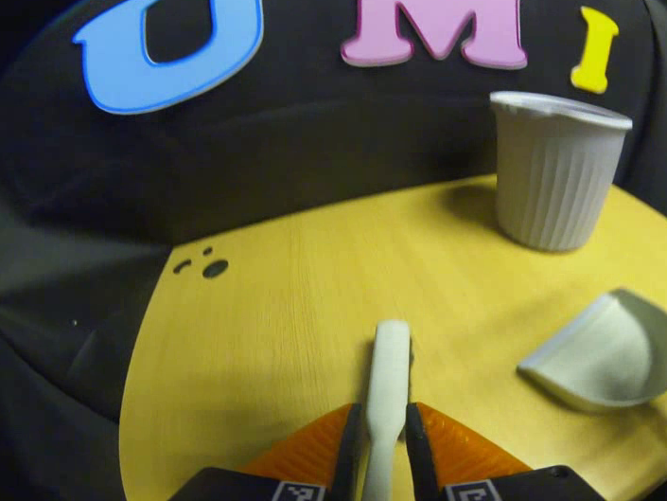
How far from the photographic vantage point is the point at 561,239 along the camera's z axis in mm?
361

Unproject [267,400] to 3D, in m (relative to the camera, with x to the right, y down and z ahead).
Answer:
(-0.077, 0.180, 0.285)

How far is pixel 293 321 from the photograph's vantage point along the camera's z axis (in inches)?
14.98

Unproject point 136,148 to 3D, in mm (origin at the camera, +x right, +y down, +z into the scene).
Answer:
(-309, -182, 372)

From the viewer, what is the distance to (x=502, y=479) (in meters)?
0.057

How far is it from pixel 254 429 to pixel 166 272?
389mm

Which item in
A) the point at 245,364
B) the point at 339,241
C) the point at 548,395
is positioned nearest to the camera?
the point at 548,395

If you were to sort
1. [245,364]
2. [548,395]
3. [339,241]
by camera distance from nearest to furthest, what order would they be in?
[548,395], [245,364], [339,241]

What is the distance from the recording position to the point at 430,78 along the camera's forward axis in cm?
37.8

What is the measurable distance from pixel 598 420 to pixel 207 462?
40.6 cm

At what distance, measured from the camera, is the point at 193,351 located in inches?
13.94

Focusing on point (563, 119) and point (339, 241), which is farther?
point (339, 241)

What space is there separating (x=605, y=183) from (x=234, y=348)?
0.547 m

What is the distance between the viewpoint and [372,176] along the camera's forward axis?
0.523 metres

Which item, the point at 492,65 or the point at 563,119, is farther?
the point at 492,65

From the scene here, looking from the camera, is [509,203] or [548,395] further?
[509,203]

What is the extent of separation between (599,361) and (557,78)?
0.574m

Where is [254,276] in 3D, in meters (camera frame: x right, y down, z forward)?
(-0.128, 0.045, 0.473)

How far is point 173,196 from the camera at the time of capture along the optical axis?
1.478 ft

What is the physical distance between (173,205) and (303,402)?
0.404 metres

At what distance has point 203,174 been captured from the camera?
43.7 cm

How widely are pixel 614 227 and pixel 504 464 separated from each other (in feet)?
1.883

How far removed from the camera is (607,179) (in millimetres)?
264
